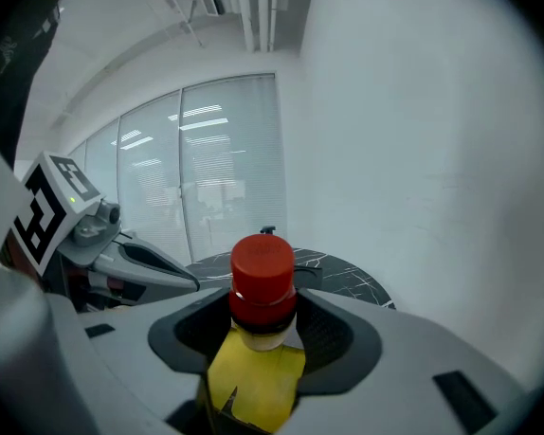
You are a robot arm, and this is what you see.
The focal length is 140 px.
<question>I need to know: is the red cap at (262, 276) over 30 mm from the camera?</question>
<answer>Yes.</answer>
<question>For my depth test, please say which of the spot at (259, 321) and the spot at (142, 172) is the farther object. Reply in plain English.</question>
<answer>My answer is the spot at (142, 172).</answer>
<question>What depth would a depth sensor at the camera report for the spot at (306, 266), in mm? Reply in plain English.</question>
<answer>The depth is 421 mm.</answer>
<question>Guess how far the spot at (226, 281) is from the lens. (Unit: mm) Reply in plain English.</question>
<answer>About 484 mm.</answer>
